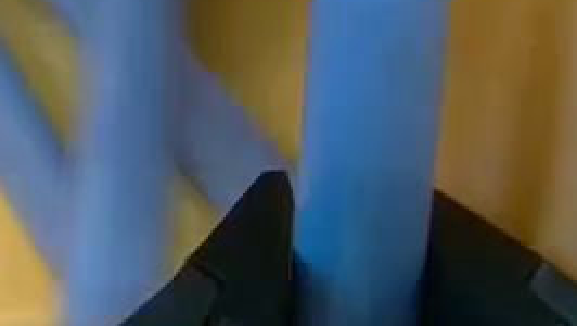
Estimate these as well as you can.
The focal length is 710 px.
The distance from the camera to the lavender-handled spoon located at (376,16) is 7.0 cm.
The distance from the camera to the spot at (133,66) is 11.2 cm.
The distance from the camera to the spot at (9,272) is 14.3 cm.
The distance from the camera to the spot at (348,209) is 7.6 cm.
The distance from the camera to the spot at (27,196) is 12.4 cm.
